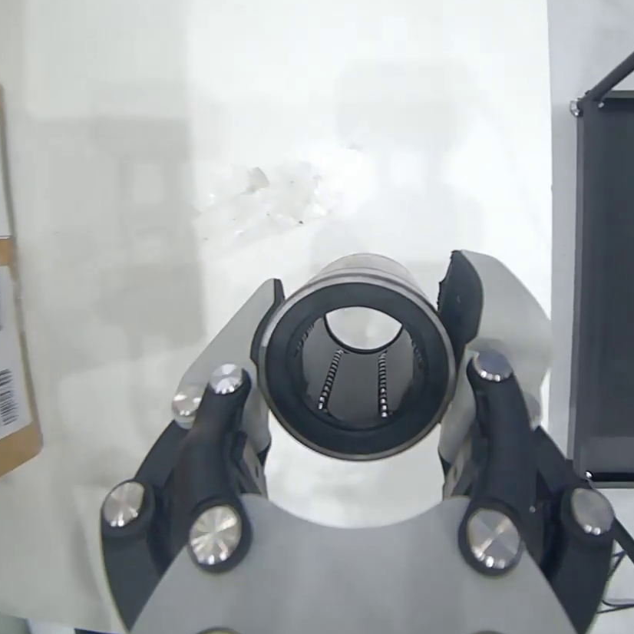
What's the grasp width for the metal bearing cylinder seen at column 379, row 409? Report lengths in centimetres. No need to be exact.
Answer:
5
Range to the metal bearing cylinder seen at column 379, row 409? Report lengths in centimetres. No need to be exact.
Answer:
11
